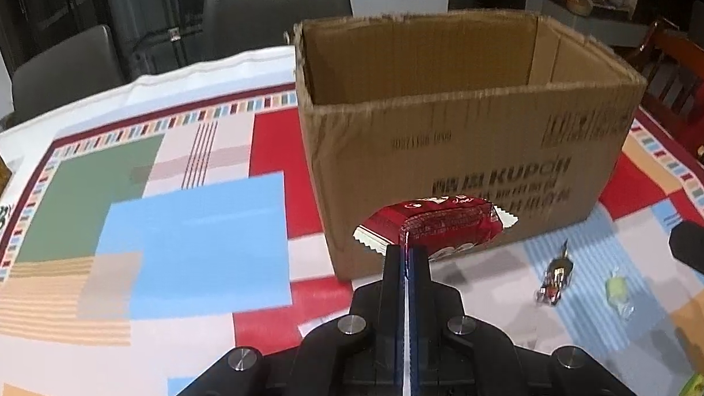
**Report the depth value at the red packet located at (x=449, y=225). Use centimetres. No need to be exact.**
13 cm

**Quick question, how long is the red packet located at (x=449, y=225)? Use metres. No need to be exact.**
0.07 m

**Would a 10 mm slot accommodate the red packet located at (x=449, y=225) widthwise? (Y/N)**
N

